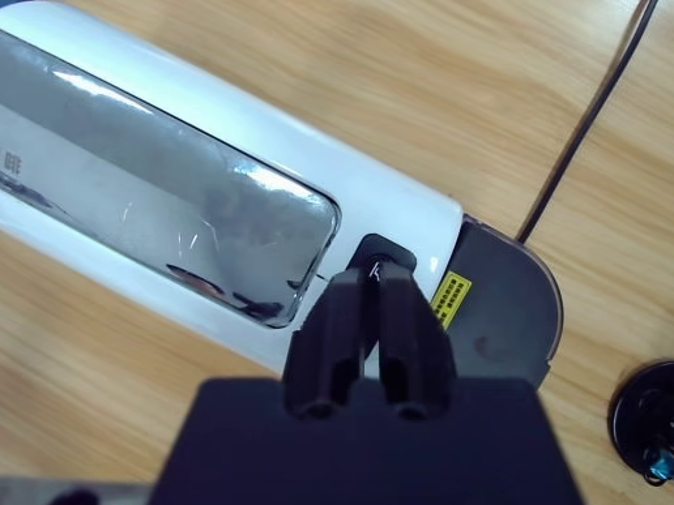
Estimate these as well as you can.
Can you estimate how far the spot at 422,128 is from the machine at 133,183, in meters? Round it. approx. 0.27 m
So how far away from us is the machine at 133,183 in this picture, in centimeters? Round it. approx. 14 cm
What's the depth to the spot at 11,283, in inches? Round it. approx. 15 in
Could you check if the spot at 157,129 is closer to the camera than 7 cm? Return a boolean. false
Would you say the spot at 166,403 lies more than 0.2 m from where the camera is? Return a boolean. true
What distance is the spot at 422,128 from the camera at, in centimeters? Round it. approx. 35 cm
